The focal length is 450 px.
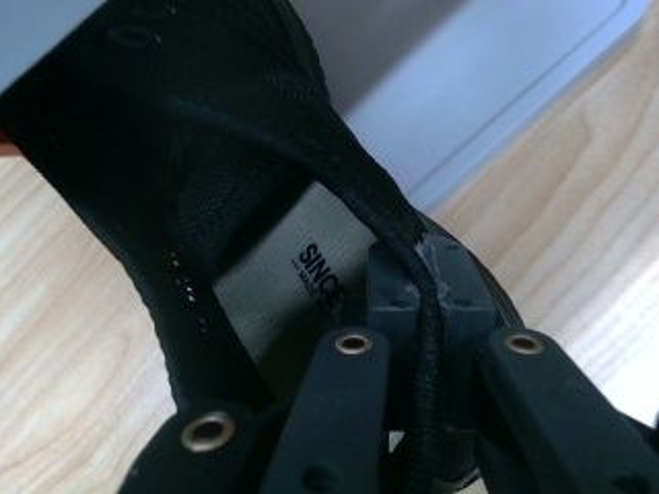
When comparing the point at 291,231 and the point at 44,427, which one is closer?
the point at 291,231

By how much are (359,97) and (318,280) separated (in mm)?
90

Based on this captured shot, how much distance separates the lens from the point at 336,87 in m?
0.185

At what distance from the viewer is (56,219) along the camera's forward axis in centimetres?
23.9

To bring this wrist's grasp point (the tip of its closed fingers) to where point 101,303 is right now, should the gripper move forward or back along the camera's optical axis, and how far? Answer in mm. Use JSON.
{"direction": "forward", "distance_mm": 108}

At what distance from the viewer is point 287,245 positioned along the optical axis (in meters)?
0.134

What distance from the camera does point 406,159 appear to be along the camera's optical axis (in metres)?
0.175

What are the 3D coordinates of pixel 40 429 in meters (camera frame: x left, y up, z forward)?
(0.116, -0.073, 0.189)

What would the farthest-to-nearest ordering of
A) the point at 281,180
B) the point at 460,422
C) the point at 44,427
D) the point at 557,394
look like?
the point at 44,427 > the point at 281,180 > the point at 460,422 > the point at 557,394

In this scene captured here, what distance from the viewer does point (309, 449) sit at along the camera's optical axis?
5.2 cm

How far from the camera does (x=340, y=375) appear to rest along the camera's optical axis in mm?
66

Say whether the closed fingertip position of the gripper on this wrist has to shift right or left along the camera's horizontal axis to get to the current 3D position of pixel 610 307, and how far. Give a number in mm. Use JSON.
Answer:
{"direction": "right", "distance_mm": 83}

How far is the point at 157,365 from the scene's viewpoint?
20.4cm

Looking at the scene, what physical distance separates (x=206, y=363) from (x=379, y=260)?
52 millimetres

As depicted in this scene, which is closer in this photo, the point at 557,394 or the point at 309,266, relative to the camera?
the point at 557,394

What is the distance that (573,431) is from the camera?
5.2 centimetres

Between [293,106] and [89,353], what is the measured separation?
0.169 metres

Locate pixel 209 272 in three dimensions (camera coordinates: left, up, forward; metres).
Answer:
(0.035, -0.008, 0.135)

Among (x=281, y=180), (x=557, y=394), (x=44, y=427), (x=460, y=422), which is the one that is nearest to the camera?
(x=557, y=394)

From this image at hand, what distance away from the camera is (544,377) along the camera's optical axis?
0.062m

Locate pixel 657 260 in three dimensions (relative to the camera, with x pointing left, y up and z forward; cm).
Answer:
(-11.9, -0.5, 15.1)

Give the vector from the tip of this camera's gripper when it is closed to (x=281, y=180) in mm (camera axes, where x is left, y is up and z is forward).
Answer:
(33, 27, 17)

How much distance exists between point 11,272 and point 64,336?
46mm

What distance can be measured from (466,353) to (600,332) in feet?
0.343

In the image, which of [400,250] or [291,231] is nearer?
[400,250]

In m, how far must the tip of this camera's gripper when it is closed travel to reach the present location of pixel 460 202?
0.070
